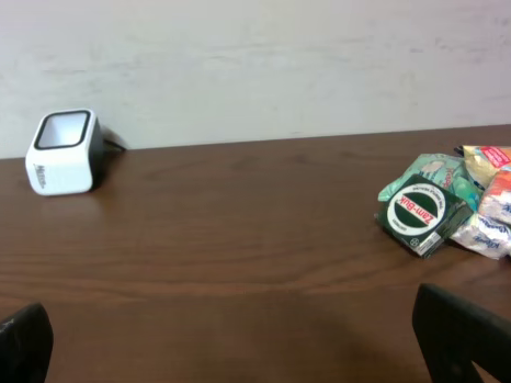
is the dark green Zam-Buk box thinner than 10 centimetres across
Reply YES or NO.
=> YES
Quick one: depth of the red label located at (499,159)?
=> 36.3 centimetres
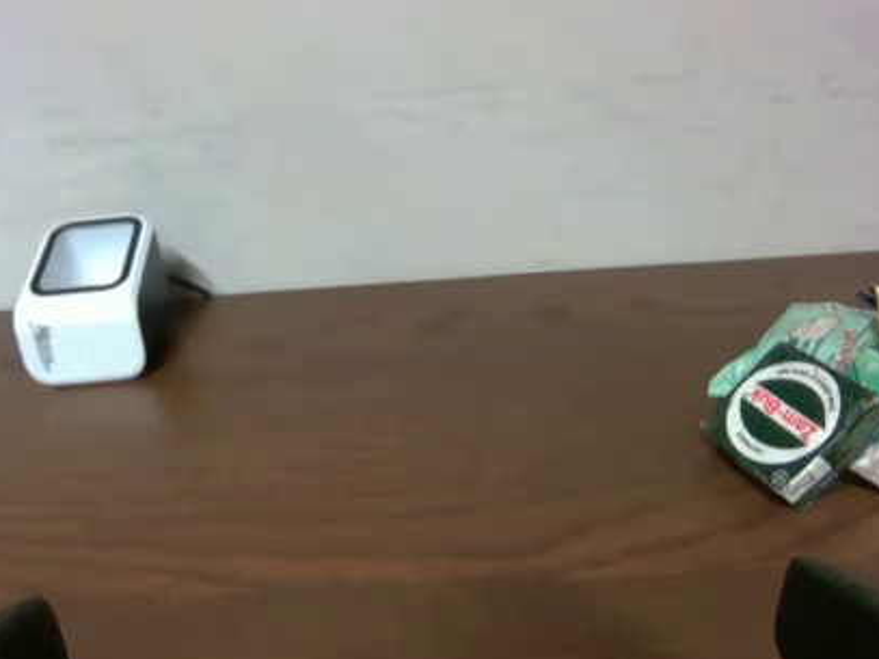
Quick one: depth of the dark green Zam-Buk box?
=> 33.6 centimetres
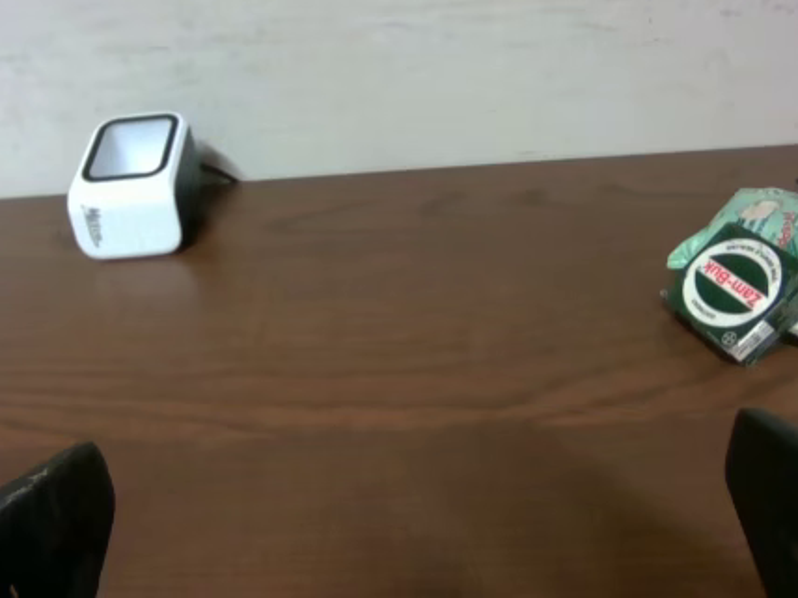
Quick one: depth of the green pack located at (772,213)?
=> 39.7 centimetres
